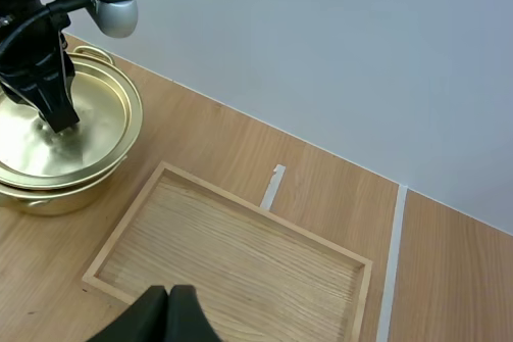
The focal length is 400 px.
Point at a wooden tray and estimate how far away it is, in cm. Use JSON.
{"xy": [281, 293], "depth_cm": 40.6}
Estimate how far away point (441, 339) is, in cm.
42.3
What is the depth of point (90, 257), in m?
0.394
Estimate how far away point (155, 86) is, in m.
0.538
